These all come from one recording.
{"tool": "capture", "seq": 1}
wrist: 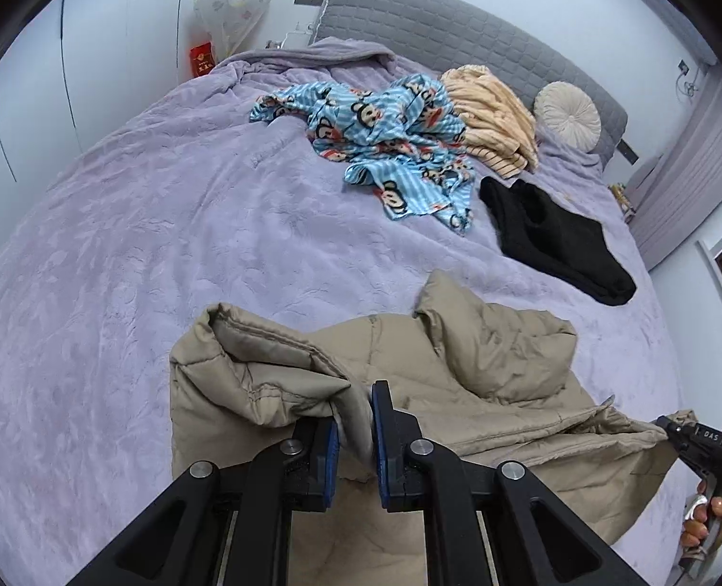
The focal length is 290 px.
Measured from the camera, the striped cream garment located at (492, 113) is 0.69m away.
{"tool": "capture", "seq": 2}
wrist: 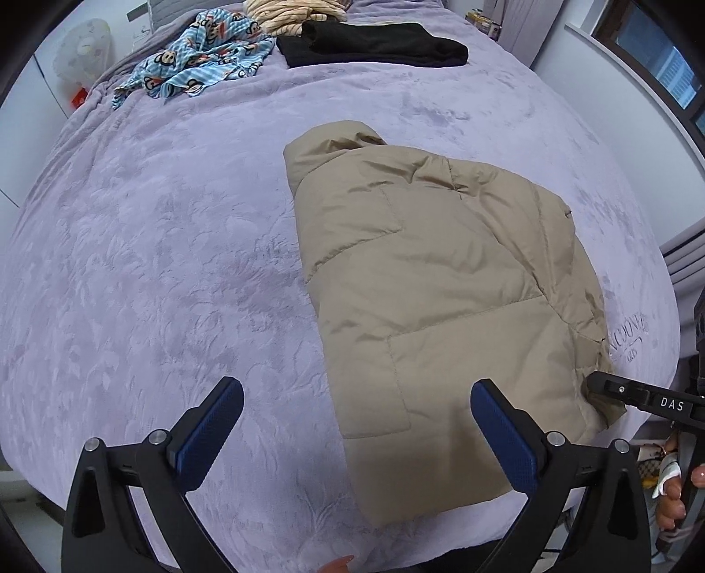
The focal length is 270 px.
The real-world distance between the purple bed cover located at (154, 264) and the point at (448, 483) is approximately 0.38m.
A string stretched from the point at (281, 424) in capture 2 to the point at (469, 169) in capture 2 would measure 0.30m.
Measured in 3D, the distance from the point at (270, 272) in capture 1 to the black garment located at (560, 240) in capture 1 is 0.55m.
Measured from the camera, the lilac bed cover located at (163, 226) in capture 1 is 0.32m away.
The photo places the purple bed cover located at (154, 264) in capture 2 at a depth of 0.28m.
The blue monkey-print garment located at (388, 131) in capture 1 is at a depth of 0.48m.
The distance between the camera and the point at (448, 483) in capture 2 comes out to 0.13m.
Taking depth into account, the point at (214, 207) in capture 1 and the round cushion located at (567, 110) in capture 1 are 1.48m apart.
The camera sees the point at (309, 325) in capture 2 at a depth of 0.27m.
